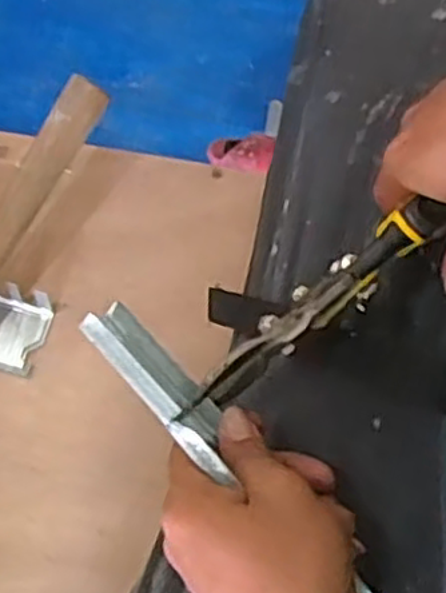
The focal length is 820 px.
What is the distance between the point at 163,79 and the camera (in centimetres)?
138.7

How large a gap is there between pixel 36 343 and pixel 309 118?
25.1 cm

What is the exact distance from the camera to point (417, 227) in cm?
41.8

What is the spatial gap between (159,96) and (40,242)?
33.04 inches

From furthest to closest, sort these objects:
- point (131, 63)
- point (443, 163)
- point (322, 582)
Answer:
point (131, 63)
point (443, 163)
point (322, 582)

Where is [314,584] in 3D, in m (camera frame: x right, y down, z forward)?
(0.037, 0.116, 0.346)

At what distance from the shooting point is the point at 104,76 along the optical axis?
4.665 ft

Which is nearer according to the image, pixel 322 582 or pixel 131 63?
pixel 322 582

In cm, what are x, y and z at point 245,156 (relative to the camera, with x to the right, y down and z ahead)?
(3.3, -21.0, 122.7)

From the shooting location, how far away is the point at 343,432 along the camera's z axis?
45.5 cm

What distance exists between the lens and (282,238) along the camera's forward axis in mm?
528

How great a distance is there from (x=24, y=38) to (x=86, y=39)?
10.7 cm

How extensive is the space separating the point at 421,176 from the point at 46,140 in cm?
26.6

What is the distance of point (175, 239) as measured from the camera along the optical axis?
24.09 inches

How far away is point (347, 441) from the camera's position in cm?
45.1

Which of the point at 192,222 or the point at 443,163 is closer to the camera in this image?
the point at 443,163

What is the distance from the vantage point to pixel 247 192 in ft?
2.006

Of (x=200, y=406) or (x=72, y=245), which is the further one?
(x=72, y=245)

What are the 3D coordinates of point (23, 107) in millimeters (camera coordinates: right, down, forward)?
(-333, -314, 1339)

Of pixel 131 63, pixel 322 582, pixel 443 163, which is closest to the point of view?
pixel 322 582

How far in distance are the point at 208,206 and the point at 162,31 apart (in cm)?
88.1

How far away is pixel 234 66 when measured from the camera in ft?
4.592

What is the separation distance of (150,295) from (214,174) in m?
0.104
